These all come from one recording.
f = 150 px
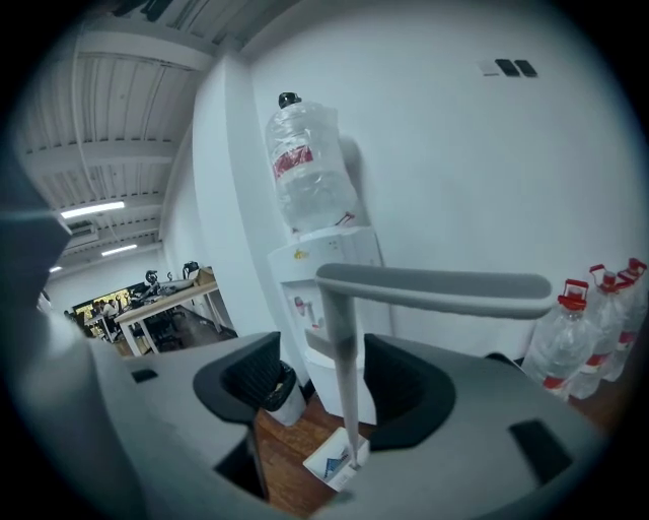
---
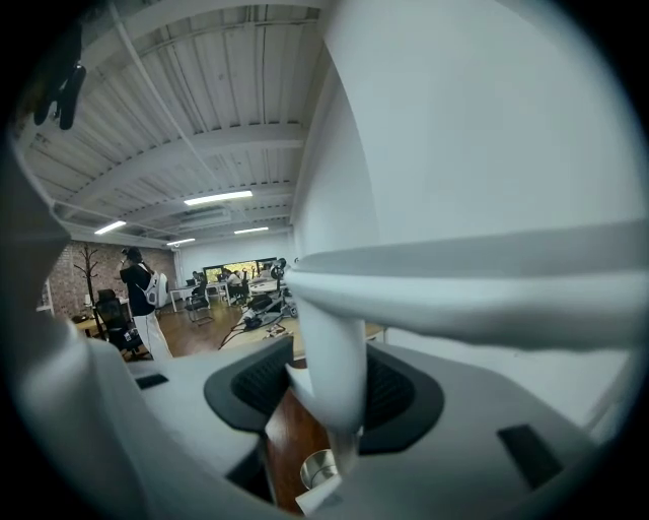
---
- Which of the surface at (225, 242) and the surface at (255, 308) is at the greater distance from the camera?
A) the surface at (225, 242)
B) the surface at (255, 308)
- A
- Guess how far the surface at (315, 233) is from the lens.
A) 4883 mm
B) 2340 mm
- B
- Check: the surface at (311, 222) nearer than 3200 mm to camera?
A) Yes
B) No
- A
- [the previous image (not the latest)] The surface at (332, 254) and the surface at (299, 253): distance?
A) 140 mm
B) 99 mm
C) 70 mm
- B
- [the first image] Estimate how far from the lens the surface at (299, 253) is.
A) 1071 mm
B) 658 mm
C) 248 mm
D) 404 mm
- D
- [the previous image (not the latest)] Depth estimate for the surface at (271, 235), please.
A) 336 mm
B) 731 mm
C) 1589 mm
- B
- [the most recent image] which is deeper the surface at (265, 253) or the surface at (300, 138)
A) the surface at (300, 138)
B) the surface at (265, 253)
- B
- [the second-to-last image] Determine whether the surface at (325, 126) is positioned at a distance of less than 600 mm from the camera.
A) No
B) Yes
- B
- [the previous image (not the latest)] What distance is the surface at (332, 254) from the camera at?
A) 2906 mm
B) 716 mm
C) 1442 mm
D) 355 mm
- D
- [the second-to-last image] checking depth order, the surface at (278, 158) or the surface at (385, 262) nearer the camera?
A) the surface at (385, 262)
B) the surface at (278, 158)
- B
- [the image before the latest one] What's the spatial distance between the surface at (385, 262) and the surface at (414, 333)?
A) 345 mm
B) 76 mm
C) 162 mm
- A
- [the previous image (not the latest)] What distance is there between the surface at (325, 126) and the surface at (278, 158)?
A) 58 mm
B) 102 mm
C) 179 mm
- C
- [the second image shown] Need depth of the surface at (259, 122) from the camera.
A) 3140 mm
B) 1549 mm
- B
